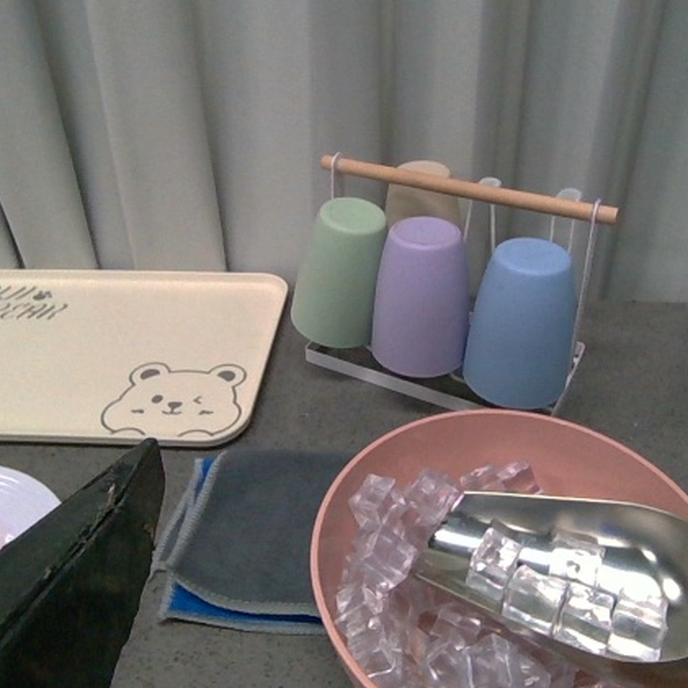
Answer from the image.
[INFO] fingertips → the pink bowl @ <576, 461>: 31 centimetres
